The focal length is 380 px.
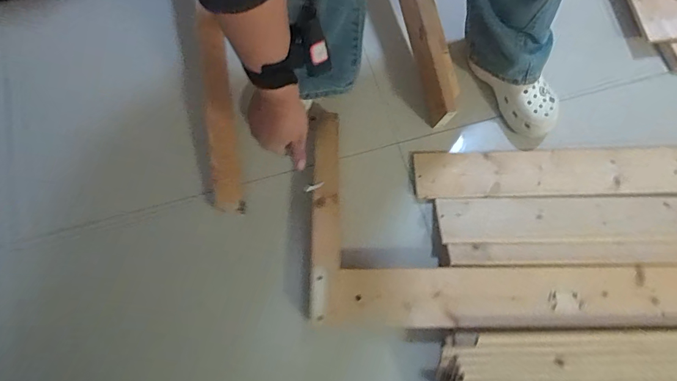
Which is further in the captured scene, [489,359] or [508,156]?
[508,156]

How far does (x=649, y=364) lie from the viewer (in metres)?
0.607

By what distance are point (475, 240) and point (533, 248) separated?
0.106m

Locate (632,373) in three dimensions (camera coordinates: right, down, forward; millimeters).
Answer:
(464, 289, 604)

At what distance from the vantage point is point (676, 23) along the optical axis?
791mm

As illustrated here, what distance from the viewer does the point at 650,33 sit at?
0.795 meters

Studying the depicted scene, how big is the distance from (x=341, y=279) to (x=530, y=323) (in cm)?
31.5

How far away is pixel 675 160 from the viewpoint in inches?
29.11

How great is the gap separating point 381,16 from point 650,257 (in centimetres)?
70.6

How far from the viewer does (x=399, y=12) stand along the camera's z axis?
32.12 inches

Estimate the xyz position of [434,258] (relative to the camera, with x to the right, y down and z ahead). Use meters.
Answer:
(0.178, 0.126, 0.707)

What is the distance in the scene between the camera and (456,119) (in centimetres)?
78.9

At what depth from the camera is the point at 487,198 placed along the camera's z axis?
0.722 meters

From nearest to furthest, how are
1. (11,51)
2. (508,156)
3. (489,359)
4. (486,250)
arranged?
(489,359) < (486,250) < (508,156) < (11,51)

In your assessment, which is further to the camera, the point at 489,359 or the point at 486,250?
the point at 486,250

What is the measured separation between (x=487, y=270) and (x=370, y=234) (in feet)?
0.698

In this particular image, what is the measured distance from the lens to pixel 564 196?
0.722 meters

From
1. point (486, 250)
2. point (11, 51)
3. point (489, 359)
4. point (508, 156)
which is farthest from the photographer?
point (11, 51)

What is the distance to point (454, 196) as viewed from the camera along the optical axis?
2.391 feet

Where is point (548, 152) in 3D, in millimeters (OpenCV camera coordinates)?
(422, -77, 765)

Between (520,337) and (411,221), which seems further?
(411,221)

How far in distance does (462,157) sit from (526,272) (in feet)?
0.796

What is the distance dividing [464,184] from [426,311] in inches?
10.12
